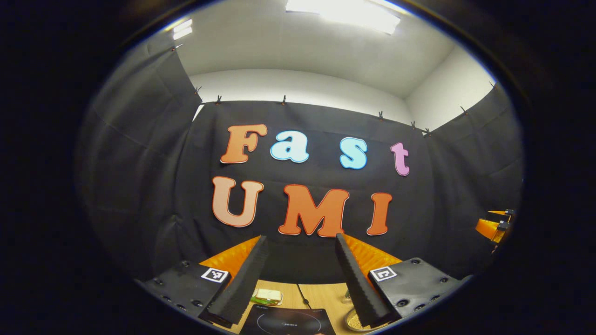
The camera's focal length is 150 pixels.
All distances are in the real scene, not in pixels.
Q1. So how far is the spot at pixel (334, 198) from the spot at pixel (322, 237)?
A1. The real-world distance between the spot at pixel (334, 198) and the spot at pixel (322, 237) is approximately 25.0 centimetres.

Q2. How far away does the spot at pixel (396, 91) sit from the point where this was shot?
A2. The distance from the camera to the spot at pixel (396, 91) is 181.0 centimetres.

Q3. Please report the distance between the lens and the spot at pixel (370, 128).
A3. The depth at the spot at pixel (370, 128) is 94.9 centimetres.

